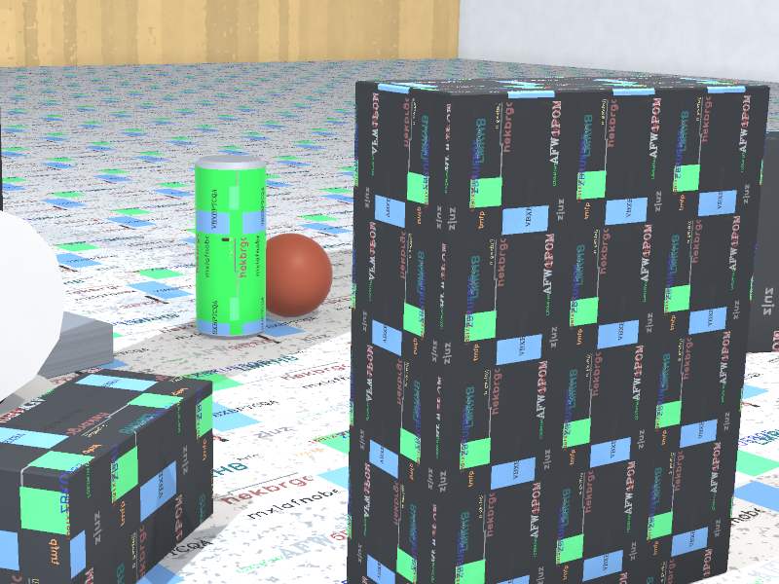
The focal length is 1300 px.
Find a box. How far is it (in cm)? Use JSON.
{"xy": [549, 327], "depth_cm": 51.1}
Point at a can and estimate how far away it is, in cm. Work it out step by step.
Location: (230, 246)
Endpoints: (230, 155), (230, 339)
Size in the image = 339 − 155 = 184 px
Physical size ≈ 13.7 cm
Distance = focal length × physical size ÷ size in the image = 1300 × 13.7 ÷ 184 = 96.8 cm
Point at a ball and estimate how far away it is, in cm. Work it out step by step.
Location: (296, 274)
Endpoints: (299, 234), (299, 315)
Size in the image = 315 − 234 = 81 px
Physical size ≈ 6.5 cm
Distance = focal length × physical size ÷ size in the image = 1300 × 6.5 ÷ 81 = 104.3 cm
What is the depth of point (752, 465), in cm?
74.0
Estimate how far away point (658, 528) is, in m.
0.568
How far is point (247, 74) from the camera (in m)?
4.063
